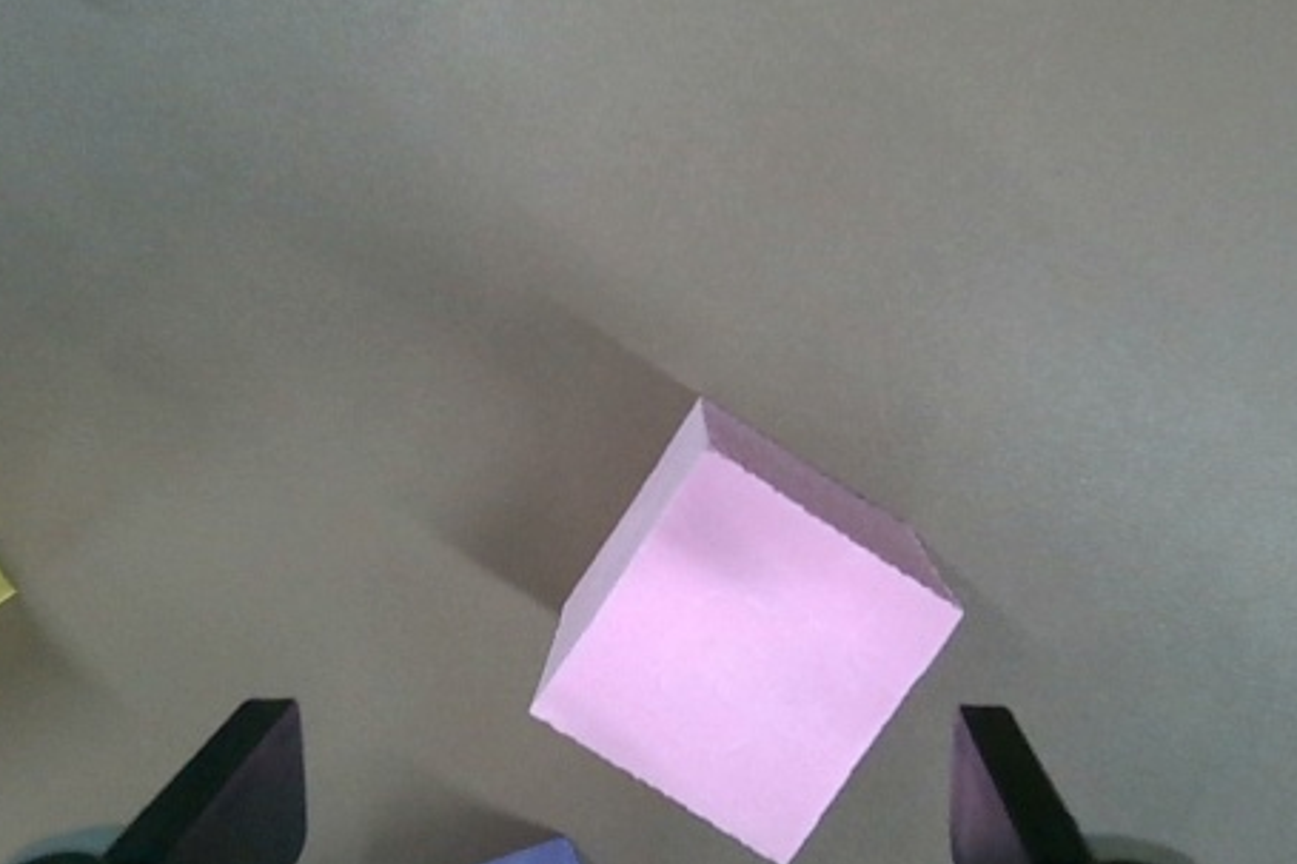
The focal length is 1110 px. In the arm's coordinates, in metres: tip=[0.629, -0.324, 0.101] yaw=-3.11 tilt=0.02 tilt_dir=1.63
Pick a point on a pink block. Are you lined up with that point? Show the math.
Pink block: at (759, 614)
Where the gripper would land: (642, 648)
Error right in the picture ≈ 0.022 m
Error up in the picture ≈ 0.006 m
Picture right, in the arm's axes = (cos(yaw), sin(yaw)) = (cos(-3.11), sin(-3.11)) = (-1.000, -0.032)
Picture up, in the arm's axes = (-sin(yaw), cos(yaw)) = (0.032, -1.000)
Move = error right × picture right + error up × picture up = 0.022 × (-1.000, -0.032) + 0.006 × (0.032, -1.000) = (-0.022, -0.007) m
New position = tip + move = (0.629, -0.324) + (-0.022, -0.007) = (0.607, -0.331) m
Length of the move = √((-0.022)² + (-0.007)²) = 0.023 m
Lined up (within 0.02 m)? 0.023 ≥ 0.02, so no
